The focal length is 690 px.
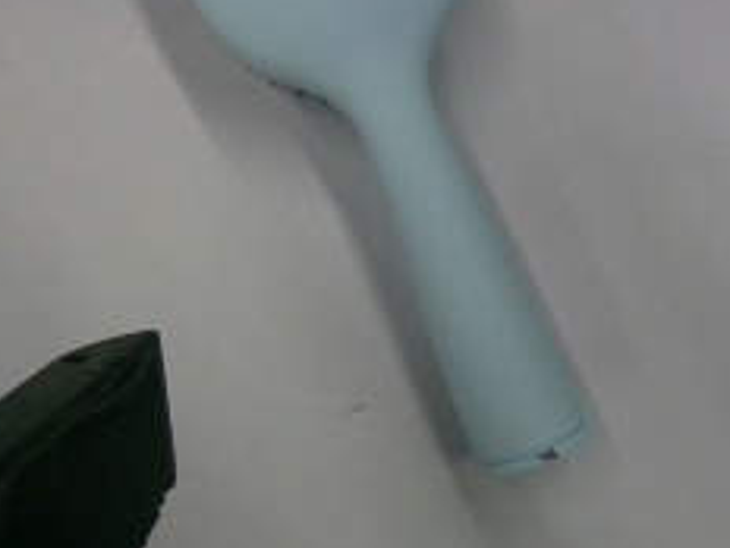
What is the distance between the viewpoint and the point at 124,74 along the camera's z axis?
20.7 cm

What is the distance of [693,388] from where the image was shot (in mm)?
187

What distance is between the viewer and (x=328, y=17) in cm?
16.6

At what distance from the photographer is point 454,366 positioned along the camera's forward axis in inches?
6.61

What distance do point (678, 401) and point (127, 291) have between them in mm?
159

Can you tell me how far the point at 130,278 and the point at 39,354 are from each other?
3.2cm

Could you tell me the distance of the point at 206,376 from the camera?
0.638 ft

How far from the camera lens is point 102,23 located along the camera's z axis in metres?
0.209

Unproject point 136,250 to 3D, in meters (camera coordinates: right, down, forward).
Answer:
(-0.063, -0.006, 0.200)

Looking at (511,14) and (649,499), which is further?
(511,14)

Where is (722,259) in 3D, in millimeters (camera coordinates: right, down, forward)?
(105, -4, 191)

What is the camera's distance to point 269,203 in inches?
7.87

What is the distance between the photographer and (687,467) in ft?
0.604

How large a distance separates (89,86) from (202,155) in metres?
0.038

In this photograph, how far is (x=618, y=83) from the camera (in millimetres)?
200

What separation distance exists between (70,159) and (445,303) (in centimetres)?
11.5

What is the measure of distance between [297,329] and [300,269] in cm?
1.7

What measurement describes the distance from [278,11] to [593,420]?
135 millimetres

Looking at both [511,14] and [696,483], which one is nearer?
[696,483]

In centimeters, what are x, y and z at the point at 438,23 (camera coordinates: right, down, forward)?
(1.9, -6.2, 17.2)
